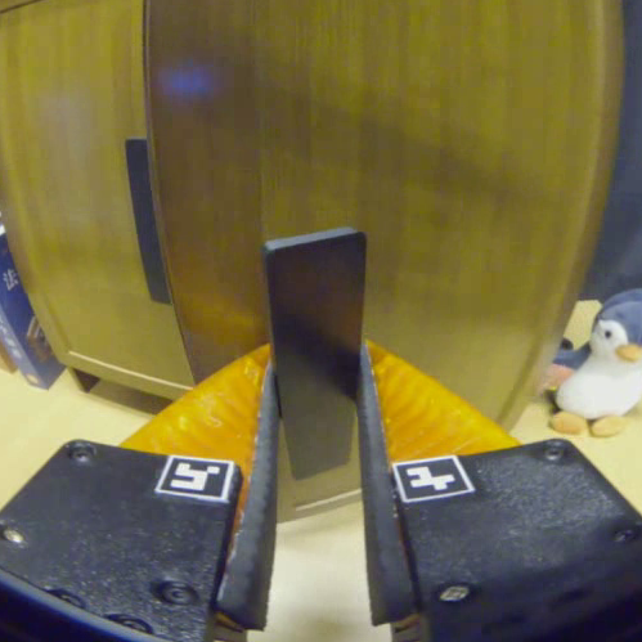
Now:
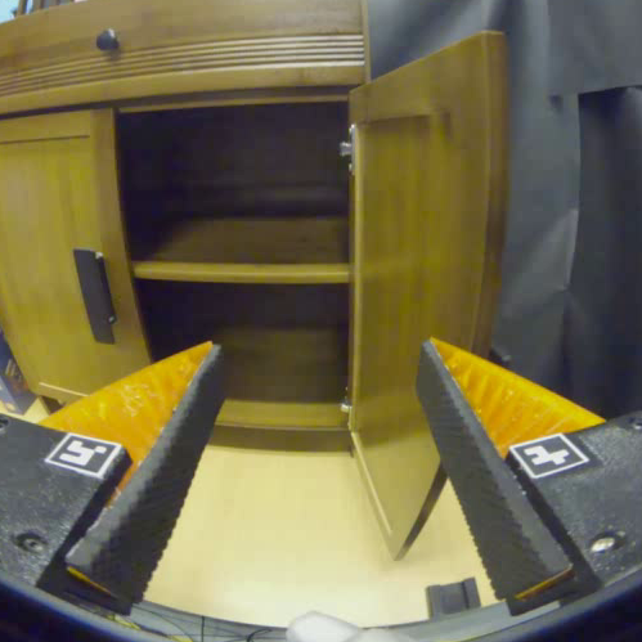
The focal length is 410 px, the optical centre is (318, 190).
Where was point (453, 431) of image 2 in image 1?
on the gripper
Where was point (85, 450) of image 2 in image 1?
on the gripper
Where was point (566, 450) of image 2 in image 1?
on the gripper
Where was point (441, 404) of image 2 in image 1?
on the gripper
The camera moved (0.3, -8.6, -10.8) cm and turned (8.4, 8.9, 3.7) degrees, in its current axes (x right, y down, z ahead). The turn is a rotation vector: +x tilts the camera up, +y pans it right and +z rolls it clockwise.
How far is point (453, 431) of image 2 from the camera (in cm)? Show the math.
In image 1: it moves with the camera, so can't triangulate
Estimated depth ~ 9.5 cm
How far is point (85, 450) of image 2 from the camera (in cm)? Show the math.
In image 1: it moves with the camera, so can't triangulate
Estimated depth ~ 6.3 cm
